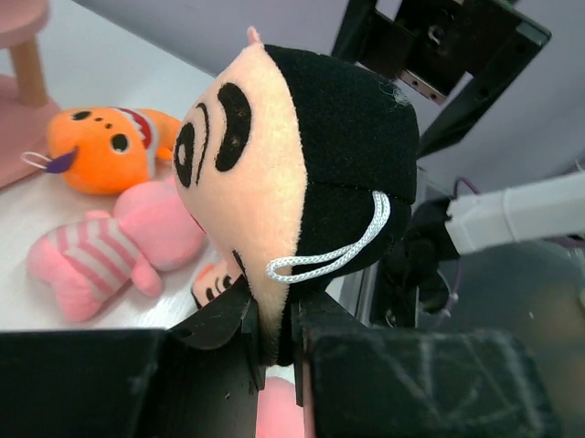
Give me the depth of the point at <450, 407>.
0.029 m.
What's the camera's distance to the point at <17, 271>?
0.375 m.
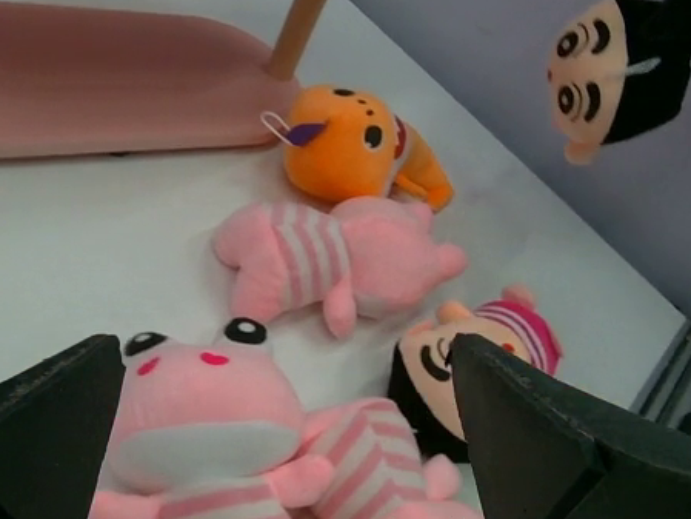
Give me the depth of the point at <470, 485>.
0.463 m.
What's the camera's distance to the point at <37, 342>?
0.384 m.
